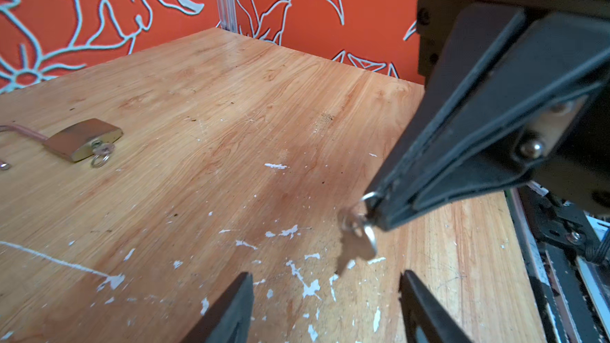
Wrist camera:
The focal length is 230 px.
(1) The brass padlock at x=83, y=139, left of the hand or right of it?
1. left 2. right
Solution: 1.
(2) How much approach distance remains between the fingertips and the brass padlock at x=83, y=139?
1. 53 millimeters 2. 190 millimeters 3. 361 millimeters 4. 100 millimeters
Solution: 2.
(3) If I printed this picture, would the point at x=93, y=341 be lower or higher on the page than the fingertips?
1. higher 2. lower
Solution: 2.
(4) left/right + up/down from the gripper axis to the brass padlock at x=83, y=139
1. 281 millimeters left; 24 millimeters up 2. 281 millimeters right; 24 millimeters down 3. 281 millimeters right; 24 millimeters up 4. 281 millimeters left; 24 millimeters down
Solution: 4.
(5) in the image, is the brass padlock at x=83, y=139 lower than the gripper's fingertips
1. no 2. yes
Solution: 1.
